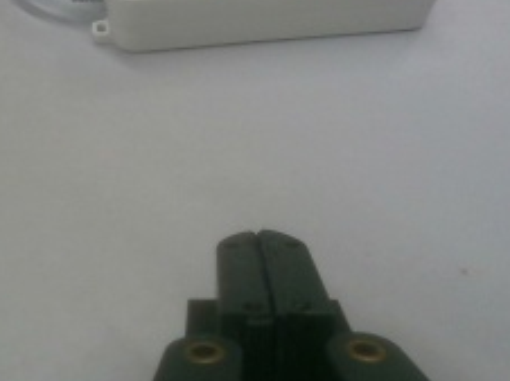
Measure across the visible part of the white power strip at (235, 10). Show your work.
Physical span ≈ 16.1 cm
Opposite edges: (107, 10), (429, 10)
Span in pixels = 429 - 107 = 322 px
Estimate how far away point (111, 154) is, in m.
0.202
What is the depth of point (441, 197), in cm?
19.7
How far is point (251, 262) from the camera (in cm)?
9.8
